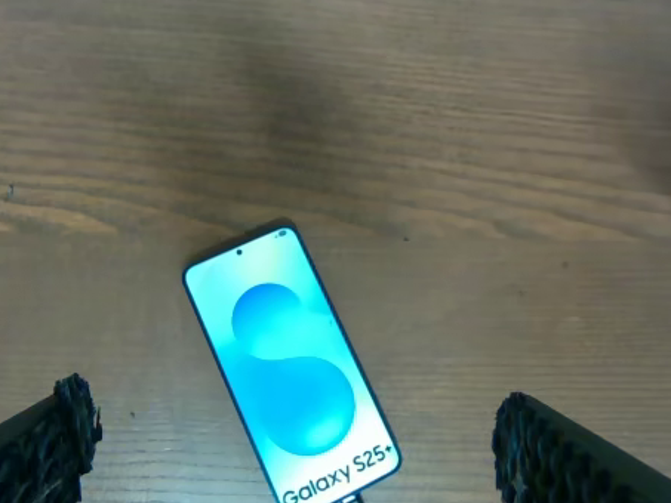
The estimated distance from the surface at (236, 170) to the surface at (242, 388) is 13.4 centimetres.
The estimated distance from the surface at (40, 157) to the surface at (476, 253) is 28.2 centimetres.
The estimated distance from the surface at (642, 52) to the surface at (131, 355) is 42.0 centimetres.
